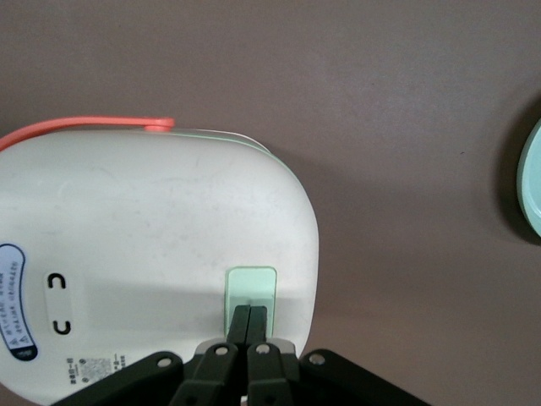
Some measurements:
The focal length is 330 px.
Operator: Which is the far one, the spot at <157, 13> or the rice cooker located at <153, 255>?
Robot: spot at <157, 13>
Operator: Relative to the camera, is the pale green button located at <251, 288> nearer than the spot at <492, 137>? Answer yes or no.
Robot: Yes
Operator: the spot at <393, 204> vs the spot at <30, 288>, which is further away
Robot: spot at <393, 204>
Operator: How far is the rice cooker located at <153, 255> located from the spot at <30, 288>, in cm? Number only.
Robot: 6.1
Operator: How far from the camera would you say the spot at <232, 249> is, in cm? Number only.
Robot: 15.9
